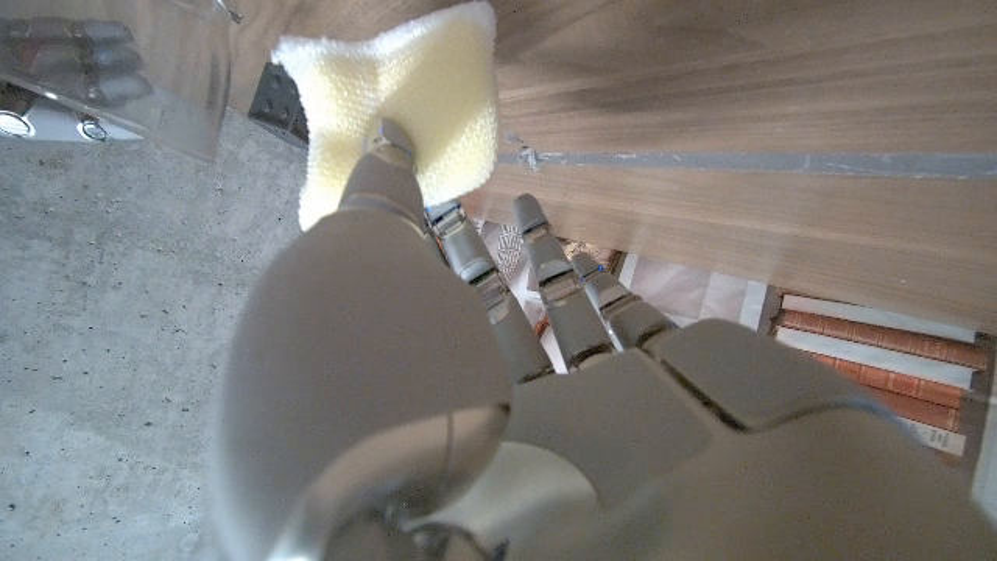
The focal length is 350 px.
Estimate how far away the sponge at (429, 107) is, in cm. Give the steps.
True size ≈ 6.9 cm
Opposite edges: (311, 129), (496, 95)
Size in pixels = √((496 - 311)² + (129 - 95)²) = 188 px
Depth = focal length × true size / size in pixels = 350 × 6.9 / 188 = 12.8 cm
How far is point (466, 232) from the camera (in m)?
0.170
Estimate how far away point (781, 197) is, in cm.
20.7
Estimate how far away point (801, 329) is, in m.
0.356
